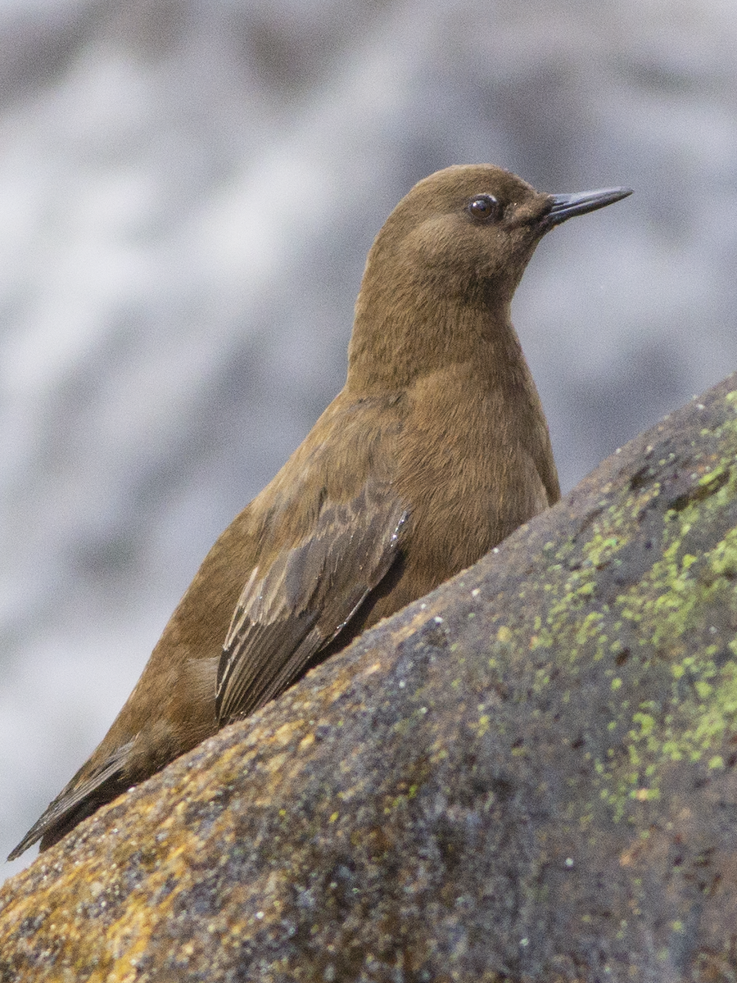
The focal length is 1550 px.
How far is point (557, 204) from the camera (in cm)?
34.4
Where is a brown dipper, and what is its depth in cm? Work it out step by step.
Location: (363, 478)
Edges: (10, 857), (580, 193)
Size in the image = sqrt((580 - 10)^2 + (857 - 193)^2) = 875 px
Actual size ≈ 18.5 cm
Distance from the camera = focal length * actual size / size in the image = 1550 * 18.5 / 875 = 32.8 cm
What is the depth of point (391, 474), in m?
0.320
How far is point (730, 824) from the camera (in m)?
0.206
